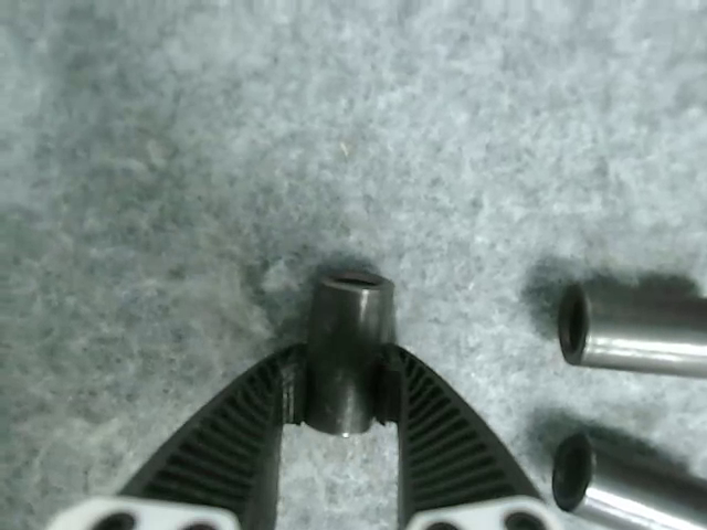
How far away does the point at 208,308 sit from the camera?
123 mm

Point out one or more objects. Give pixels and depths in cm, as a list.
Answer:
- short dark metal sleeve (349, 332): 10.6 cm

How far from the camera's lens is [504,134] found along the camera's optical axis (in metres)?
0.113

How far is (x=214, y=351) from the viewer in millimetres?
124

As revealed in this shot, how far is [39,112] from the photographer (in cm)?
12.1

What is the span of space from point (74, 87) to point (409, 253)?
0.089m

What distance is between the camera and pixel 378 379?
0.112 meters

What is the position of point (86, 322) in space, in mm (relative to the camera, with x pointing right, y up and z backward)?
(-70, -14, -126)

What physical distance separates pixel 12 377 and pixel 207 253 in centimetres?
6.2

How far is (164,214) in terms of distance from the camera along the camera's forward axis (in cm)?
12.1

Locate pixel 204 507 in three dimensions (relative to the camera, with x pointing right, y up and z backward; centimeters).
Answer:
(-2.4, -3.6, -7.5)

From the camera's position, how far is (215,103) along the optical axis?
117mm

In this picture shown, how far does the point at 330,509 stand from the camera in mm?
127

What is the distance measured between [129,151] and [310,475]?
0.091 m

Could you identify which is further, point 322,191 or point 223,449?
point 322,191

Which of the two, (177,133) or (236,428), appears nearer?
(236,428)

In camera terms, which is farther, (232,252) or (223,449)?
(232,252)

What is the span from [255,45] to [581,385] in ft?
0.362
